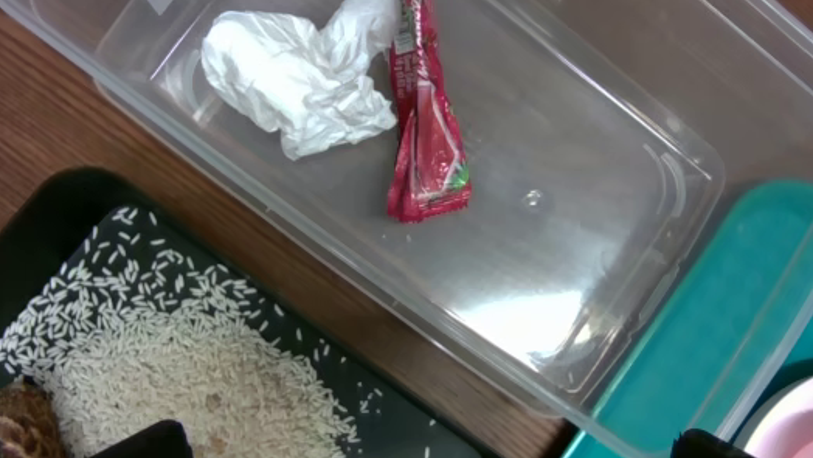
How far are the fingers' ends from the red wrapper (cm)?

17.8 centimeters

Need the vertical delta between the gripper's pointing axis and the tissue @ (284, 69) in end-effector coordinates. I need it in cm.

up by 5.5 centimeters

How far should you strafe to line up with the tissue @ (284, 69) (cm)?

left by 6.4 centimeters

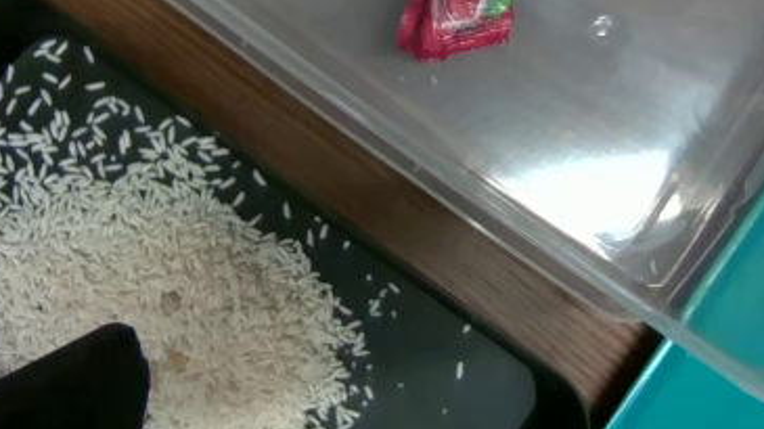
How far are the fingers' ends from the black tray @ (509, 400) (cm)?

20.1 centimeters

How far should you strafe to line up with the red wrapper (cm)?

left by 0.5 centimeters

